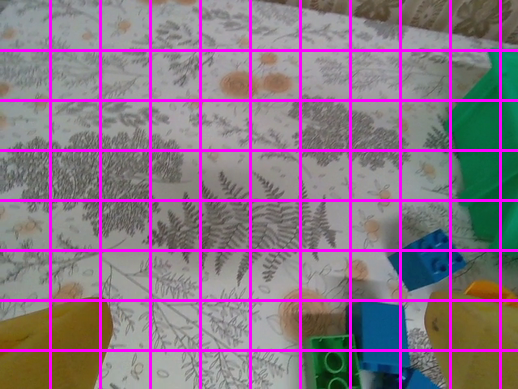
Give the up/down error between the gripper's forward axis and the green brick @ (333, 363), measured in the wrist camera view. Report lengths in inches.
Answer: Down 4.9 inches
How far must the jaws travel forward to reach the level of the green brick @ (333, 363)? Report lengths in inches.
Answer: 2.8 inches
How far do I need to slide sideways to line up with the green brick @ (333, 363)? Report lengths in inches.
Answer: Right 1.8 inches
